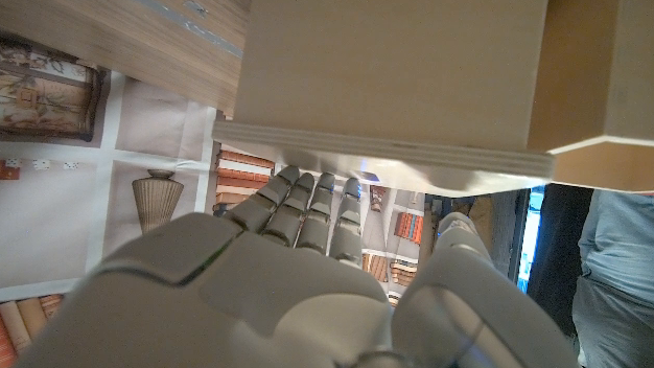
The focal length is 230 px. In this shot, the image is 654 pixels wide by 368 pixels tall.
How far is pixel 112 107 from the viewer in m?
0.396

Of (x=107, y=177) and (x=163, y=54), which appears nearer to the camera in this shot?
(x=163, y=54)

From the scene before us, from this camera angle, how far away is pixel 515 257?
2.184 metres

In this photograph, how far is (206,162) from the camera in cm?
50.3

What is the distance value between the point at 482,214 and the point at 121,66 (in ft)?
8.386

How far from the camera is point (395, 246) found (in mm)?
1151

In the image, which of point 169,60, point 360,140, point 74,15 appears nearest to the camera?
point 360,140

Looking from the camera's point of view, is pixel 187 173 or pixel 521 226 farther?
pixel 521 226

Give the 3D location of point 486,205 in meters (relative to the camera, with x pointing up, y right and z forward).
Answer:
(-0.188, 1.496, 2.159)

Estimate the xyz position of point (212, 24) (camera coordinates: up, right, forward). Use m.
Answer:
(0.142, -0.110, 0.229)

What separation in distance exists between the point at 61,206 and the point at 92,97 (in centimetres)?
16.7

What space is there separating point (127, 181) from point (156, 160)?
55 mm

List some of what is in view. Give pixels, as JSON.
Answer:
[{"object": "box", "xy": [397, 67]}, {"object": "person", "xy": [617, 268]}]

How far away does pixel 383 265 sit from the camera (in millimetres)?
1101

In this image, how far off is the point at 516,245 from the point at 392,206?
1904 millimetres

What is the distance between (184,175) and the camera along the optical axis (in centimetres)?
47.8

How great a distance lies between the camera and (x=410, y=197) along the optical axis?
1.193m

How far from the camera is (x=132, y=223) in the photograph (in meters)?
0.432
